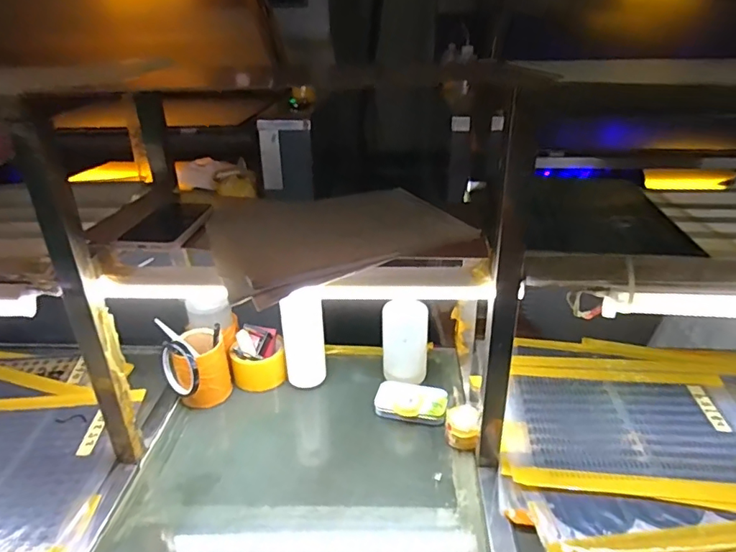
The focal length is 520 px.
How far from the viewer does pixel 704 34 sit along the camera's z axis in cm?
170.1

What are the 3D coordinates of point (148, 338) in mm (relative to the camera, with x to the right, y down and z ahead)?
(-452, 128, 1061)

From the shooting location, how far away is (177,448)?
0.77m

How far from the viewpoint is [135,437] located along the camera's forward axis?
72.3cm

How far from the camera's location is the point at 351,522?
65.5 cm

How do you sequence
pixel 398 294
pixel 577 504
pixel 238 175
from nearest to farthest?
pixel 577 504 < pixel 398 294 < pixel 238 175

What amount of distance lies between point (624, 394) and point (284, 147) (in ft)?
3.97

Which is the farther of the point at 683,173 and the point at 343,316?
the point at 683,173

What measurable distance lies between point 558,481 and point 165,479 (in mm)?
535

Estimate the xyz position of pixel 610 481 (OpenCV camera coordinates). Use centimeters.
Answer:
(32.2, 27.3, 68.4)

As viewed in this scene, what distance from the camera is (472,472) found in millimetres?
724

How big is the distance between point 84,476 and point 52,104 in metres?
0.48

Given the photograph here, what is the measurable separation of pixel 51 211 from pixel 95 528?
0.40 meters

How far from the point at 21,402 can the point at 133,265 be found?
14.43 inches

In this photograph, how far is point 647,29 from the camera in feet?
6.08

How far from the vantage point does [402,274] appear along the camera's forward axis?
62.8 centimetres

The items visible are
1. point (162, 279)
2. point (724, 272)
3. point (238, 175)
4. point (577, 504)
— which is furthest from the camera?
point (238, 175)

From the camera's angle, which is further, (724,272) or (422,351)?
(422,351)

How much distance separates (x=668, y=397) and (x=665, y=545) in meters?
0.28

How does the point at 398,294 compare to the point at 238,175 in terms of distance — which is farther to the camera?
the point at 238,175

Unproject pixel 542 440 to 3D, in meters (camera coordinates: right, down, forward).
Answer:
(0.257, 0.243, 0.759)

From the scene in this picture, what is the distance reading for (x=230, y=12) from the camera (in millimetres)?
2009

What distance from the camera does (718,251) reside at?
23.29 inches
